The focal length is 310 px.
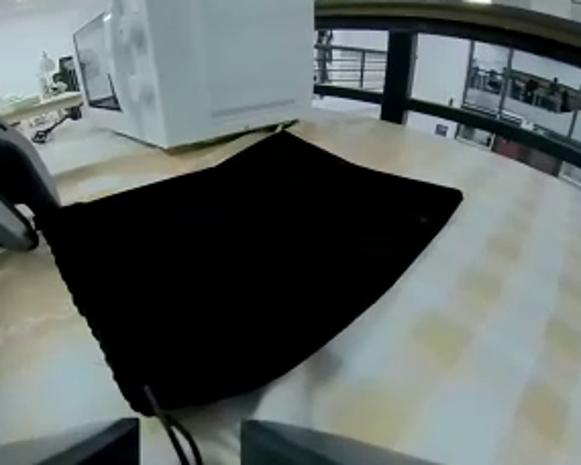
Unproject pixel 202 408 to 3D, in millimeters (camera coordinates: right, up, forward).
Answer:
(-35, -76, 116)

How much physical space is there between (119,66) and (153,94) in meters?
0.079

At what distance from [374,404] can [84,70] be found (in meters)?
0.740

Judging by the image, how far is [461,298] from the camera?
198 mm

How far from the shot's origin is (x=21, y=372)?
10.7 centimetres

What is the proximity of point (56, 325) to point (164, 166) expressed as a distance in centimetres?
26.7

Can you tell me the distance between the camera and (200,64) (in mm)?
367

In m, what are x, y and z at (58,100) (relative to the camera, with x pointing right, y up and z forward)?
(-1.481, 0.953, 1.619)

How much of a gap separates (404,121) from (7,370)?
843 mm

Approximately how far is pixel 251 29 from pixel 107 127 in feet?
1.150

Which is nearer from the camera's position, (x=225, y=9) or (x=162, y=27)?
(x=162, y=27)

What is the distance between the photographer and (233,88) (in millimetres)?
420

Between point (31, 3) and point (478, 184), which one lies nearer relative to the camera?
point (478, 184)

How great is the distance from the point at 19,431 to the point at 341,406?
147mm

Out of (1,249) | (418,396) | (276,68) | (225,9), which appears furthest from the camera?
(276,68)

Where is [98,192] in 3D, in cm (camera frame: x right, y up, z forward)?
(-20.8, 5.0, 29.8)

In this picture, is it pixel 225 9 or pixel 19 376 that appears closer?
pixel 19 376

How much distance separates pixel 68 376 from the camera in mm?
113

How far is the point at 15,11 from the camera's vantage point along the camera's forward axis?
11.024 feet

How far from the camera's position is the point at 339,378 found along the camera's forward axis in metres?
0.140

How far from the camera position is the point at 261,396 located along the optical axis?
0.126 metres

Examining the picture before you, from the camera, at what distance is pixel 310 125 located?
1.842 feet

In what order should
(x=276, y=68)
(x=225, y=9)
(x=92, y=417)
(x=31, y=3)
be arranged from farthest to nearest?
(x=31, y=3)
(x=276, y=68)
(x=225, y=9)
(x=92, y=417)
